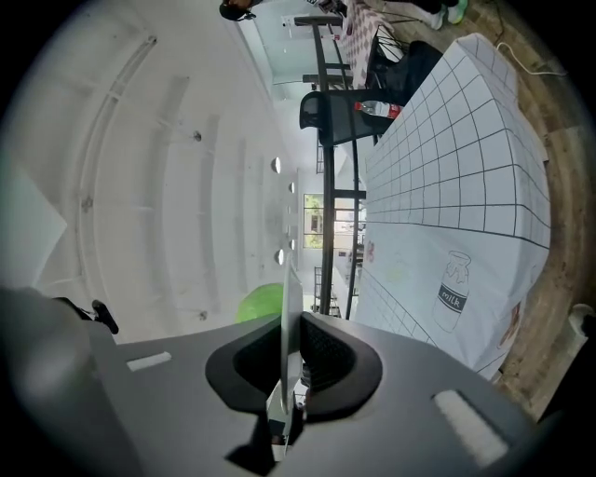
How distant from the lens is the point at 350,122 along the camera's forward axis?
25.98 inches

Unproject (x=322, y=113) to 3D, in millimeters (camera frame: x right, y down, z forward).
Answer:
(151, -813, 701)

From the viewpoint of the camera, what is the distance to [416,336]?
1.026ft

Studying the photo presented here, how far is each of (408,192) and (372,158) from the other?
0.402 metres

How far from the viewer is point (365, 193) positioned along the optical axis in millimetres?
900

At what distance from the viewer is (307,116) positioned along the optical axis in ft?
2.359

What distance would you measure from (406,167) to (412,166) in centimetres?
3.5

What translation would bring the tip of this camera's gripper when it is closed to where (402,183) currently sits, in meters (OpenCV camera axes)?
(0.397, -0.269, 0.329)

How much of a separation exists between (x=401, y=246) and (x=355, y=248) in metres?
0.524

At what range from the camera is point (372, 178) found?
717mm

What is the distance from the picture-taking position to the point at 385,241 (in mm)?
592

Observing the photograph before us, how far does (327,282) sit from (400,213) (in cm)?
68.9

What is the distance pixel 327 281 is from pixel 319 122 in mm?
1068

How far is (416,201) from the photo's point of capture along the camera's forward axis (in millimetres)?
367

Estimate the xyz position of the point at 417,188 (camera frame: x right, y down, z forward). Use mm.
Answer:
(383, -170, 357)

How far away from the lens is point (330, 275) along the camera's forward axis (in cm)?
98.7

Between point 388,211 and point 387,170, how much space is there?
184 mm

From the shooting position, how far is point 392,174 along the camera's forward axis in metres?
0.498

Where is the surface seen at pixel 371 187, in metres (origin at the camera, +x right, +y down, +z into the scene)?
(0.423, -0.314, 0.739)
